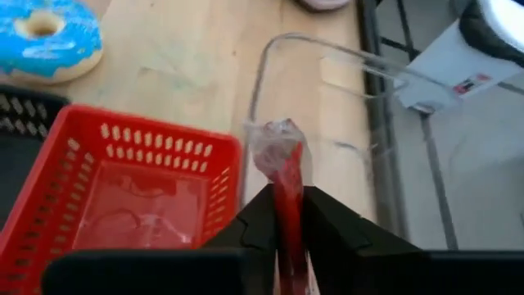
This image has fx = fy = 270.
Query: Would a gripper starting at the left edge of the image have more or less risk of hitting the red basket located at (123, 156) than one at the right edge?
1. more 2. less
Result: 1. more
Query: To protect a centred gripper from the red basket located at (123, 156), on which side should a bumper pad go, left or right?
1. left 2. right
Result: 1. left
